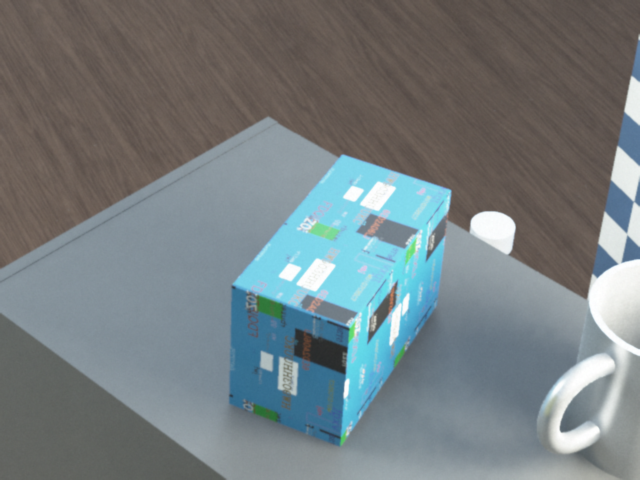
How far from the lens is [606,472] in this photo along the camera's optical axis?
0.788 m

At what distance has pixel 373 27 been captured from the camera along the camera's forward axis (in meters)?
2.934

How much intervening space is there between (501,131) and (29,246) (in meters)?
0.789

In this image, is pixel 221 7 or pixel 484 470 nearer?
pixel 484 470

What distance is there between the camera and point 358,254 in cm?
78.4

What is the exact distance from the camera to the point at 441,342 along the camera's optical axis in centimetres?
85.4

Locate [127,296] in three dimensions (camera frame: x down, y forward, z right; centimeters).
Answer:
(2.9, 86.9, -10.0)

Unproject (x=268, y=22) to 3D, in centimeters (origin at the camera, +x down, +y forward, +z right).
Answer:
(-38.0, 293.0, -9.0)

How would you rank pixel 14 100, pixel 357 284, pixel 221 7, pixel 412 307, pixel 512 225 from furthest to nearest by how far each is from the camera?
pixel 221 7 → pixel 14 100 → pixel 512 225 → pixel 412 307 → pixel 357 284

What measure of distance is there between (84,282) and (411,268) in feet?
0.594

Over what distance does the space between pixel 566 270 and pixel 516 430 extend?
165.3 cm

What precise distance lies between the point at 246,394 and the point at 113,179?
1.784 m

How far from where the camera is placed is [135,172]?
8.438 ft

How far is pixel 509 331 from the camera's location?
33.97 inches

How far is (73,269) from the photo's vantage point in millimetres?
884

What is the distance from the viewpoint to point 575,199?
8.443 feet

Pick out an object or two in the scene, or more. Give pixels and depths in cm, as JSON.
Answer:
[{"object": "box", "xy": [336, 298], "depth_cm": 75.9}]
